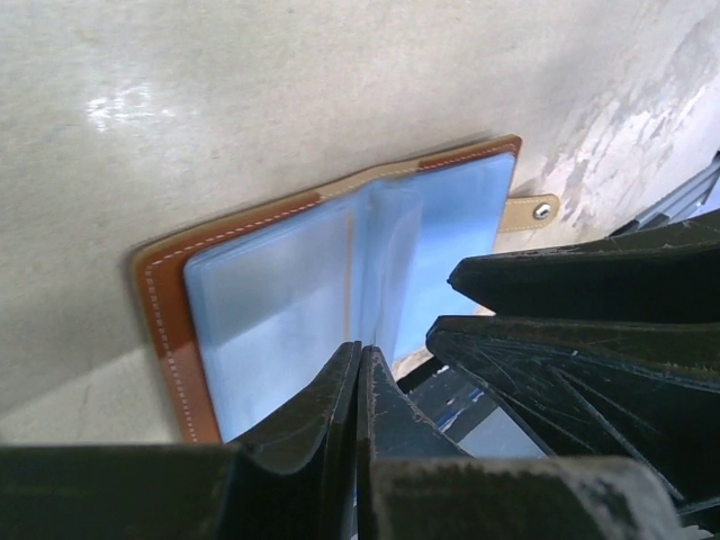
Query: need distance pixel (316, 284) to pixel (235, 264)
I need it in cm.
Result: 3.7 cm
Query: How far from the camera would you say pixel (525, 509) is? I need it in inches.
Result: 1.2 in
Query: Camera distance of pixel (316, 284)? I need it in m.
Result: 0.173 m
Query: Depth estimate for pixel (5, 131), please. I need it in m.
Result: 0.094 m
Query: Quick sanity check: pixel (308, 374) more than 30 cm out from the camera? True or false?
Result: False
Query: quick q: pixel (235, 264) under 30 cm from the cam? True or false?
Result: True
